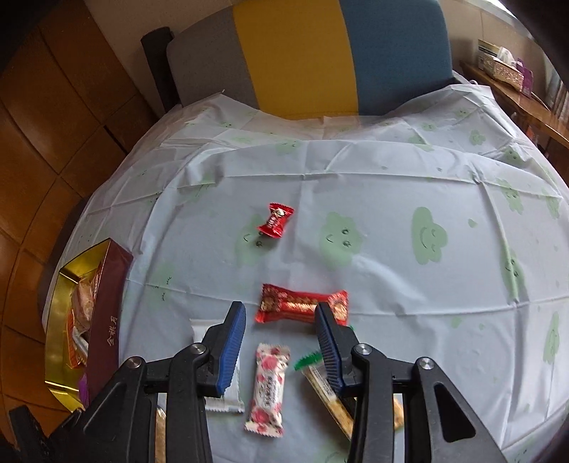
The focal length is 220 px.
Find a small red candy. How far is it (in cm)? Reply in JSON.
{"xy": [275, 220], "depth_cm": 23.5}
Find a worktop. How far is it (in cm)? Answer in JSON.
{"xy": [391, 220], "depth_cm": 20.9}
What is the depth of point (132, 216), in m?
0.35
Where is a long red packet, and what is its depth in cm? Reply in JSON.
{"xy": [302, 306], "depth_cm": 17.8}
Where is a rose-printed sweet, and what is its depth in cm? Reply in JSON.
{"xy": [266, 388], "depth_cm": 15.1}
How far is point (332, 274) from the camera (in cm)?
20.0
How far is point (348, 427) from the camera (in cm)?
11.7
